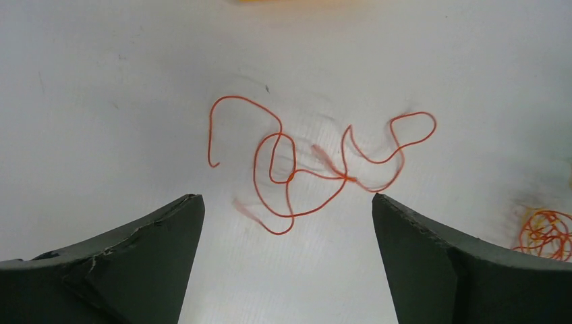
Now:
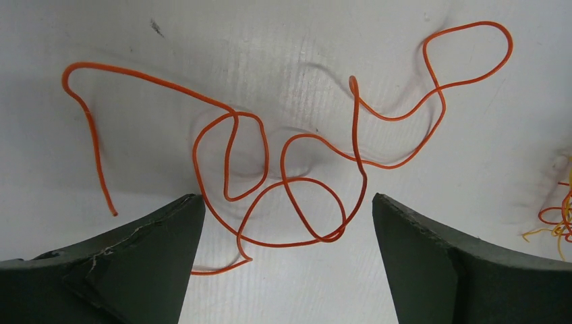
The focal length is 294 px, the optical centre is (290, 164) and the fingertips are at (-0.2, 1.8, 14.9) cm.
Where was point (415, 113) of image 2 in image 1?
[386, 163]
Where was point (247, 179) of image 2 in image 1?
[283, 173]
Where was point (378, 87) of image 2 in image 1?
[365, 139]
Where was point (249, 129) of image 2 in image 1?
[286, 144]
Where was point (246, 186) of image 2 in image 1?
[282, 177]
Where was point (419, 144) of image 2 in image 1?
[389, 182]
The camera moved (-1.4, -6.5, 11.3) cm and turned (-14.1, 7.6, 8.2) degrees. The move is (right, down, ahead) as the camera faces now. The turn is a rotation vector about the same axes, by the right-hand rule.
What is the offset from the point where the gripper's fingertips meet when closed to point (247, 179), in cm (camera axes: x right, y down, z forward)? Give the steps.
Match in image 1: (283, 173)
Lens distortion: small
Corrected for the turn = (283, 173) rotated by (14.1, -7.6, -8.2) degrees = (239, 103)
Parallax in y = 103 - 179 = -76 px
Pixels from centre = 103 - 164 = -61 px
Depth = (focal length · move down - pixels from centre · move ahead) / parallax = (294 · (-6.5) - (-61) · 11.3) / (-76) = (-1911 - (-689.3)) / (-76) = -1221.7 / (-76) = 16.1 cm
Right of the camera = (x - centre x) · depth / focal length = (247 - 290) · 16.1 / 294 = -2.4 cm
Down from the camera = (y - centre y) · depth / focal length = (179 - 164) · 16.1 / 294 = 0.8 cm
From the fingertips = (right, down, depth) - fingertips = (-2.4, 0.8, 16.1) - (-0.2, 1.8, 14.9) = (-2.2, -1.0, 1.2) cm
Between the fingers? no
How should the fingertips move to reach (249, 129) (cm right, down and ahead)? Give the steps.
Match in image 1: (286, 144)
Lens distortion: small
Corrected for the turn = (286, 144) rotated by (14.1, -7.6, -8.2) degrees = (237, 72)
Parallax in y = 72 - 129 = -57 px
Pixels from centre = 72 - 164 = -92 px
Depth = (focal length · move down - pixels from centre · move ahead) / parallax = (294 · (-6.5) - (-92) · 11.3) / (-57) = (-1911 - (-1039.6)) / (-57) = -871.4 / (-57) = 15.3 cm
Right of the camera = (x - centre x) · depth / focal length = (249 - 290) · 15.3 / 294 = -2.1 cm
Down from the camera = (y - centre y) · depth / focal length = (129 - 164) · 15.3 / 294 = -1.8 cm
From the fingertips = (right, down, depth) - fingertips = (-2.1, -1.8, 15.3) - (-0.2, 1.8, 14.9) = (-1.9, -3.6, 0.4) cm
Between the fingers? no
